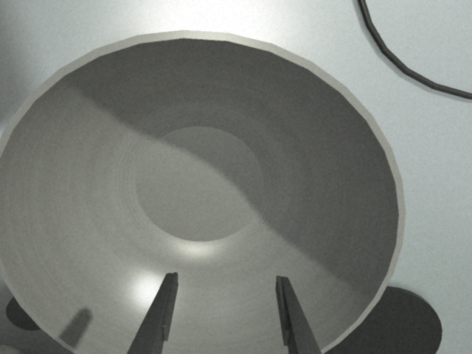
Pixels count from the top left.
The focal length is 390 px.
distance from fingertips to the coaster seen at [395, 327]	202mm
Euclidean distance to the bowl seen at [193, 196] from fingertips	101mm
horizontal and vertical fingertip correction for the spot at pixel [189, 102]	22mm left and 46mm up
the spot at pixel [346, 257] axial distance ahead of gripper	62mm
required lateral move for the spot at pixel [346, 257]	right
